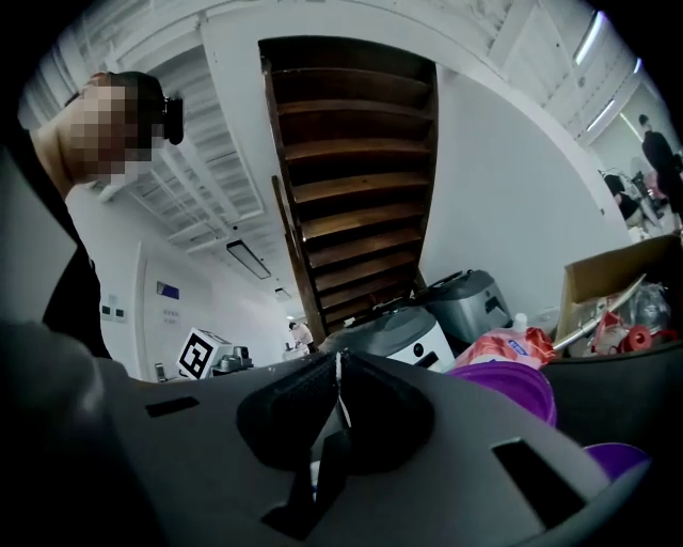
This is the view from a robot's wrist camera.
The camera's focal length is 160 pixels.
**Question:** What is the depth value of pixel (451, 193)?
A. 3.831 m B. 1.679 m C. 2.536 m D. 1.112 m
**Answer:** D.

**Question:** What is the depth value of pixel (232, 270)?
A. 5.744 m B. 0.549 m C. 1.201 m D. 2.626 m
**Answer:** D.

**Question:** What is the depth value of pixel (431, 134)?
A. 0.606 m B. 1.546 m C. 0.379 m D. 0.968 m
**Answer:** D.

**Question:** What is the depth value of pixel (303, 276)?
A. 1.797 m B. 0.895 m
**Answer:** A.

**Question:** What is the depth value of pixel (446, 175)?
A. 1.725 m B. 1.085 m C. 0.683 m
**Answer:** B.

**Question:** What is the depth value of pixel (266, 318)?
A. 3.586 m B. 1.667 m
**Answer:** A.

